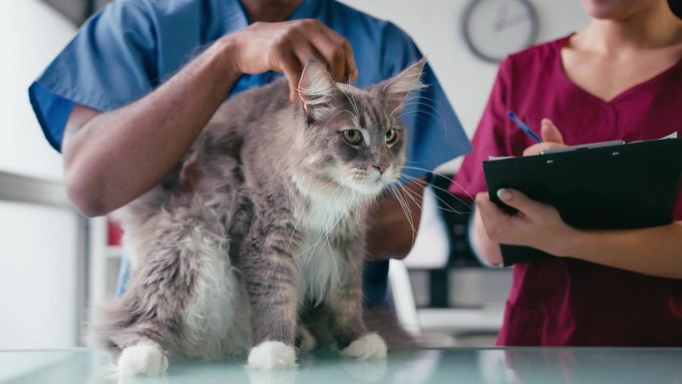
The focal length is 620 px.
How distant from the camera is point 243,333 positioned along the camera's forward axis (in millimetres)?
978

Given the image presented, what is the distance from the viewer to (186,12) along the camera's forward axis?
3.84 feet

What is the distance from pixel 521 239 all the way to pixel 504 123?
376 mm

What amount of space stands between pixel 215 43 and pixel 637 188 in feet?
2.26

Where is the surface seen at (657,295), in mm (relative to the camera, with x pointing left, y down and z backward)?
(-659, 216, -1294)

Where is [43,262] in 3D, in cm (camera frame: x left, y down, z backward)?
(142, 34, -297)

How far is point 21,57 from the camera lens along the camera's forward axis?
8.82ft

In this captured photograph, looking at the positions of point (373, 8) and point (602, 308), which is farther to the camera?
point (373, 8)

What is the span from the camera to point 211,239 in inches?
35.9

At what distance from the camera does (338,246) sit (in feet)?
3.30

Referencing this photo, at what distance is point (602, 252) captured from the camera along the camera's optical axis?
45.2 inches

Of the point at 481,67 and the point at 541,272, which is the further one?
the point at 481,67

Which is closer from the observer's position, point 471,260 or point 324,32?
point 324,32

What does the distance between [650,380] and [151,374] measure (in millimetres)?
639

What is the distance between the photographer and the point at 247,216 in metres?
0.94

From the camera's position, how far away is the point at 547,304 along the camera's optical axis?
1.37m

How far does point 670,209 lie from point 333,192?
1.87ft

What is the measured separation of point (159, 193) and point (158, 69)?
0.99ft

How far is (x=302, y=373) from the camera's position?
2.74ft

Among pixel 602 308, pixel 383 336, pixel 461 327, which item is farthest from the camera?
pixel 461 327

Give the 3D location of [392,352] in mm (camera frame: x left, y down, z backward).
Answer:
(-85, 266, -1030)

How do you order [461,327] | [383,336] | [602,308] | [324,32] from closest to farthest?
[324,32]
[383,336]
[602,308]
[461,327]

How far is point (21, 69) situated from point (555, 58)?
225cm
